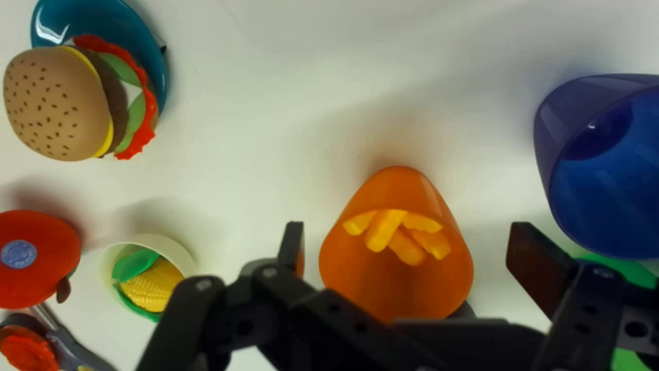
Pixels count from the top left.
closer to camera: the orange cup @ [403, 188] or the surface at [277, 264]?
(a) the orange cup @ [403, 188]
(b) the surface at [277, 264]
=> (b)
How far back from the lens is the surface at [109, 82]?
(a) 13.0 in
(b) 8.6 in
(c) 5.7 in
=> (b)
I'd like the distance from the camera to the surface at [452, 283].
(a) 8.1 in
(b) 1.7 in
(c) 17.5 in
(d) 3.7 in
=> (a)
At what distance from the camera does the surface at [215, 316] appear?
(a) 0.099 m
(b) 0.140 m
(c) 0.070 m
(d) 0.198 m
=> (a)
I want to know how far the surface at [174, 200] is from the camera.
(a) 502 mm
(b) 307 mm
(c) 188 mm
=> (b)
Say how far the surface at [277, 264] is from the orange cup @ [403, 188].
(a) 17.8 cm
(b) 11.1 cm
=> (b)
